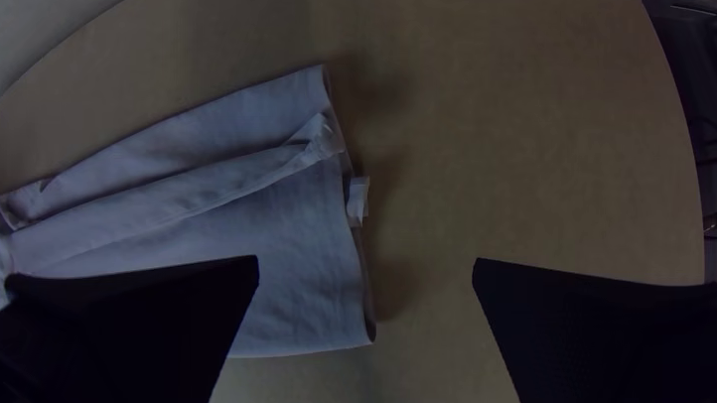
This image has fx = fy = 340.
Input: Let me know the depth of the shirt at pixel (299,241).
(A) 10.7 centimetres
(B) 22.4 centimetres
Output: B
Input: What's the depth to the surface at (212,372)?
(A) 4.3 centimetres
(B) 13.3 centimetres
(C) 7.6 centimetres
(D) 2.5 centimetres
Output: C
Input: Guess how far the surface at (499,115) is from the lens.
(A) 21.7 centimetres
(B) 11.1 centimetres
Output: A
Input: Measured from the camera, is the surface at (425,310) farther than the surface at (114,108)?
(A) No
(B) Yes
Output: A
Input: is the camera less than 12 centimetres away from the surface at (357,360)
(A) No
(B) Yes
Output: A
